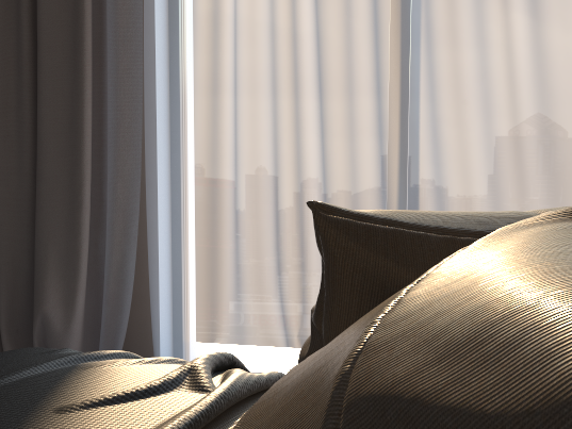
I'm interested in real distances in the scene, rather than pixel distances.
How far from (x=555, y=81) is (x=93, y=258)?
168 centimetres

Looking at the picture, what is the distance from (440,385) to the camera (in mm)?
383

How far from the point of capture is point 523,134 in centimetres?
305

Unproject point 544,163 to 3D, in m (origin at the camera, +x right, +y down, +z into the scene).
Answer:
(0.85, -0.17, 3.05)

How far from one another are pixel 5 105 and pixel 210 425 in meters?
2.21

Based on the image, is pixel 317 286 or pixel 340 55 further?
pixel 317 286

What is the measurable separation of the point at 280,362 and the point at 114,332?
592 millimetres

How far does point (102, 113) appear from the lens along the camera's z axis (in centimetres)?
329

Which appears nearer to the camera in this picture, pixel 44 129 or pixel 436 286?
pixel 436 286

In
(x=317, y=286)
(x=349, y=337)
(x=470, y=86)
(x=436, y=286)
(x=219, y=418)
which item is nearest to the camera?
(x=436, y=286)

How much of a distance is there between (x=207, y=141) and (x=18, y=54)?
0.72m

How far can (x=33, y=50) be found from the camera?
3.24m

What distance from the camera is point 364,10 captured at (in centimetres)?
313

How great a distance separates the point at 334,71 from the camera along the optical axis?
10.1 ft

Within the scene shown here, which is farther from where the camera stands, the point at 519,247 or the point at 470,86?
the point at 470,86

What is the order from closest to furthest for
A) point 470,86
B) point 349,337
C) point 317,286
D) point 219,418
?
point 349,337 < point 219,418 < point 470,86 < point 317,286

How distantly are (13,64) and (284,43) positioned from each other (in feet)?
3.13

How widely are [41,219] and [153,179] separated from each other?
408 millimetres

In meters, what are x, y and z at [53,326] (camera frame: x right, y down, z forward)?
(-0.78, 0.38, 3.17)

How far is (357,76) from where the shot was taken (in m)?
3.15

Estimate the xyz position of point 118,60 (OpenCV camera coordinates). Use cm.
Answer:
(-56, -52, 318)

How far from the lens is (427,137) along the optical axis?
123 inches

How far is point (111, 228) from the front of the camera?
3.23 m
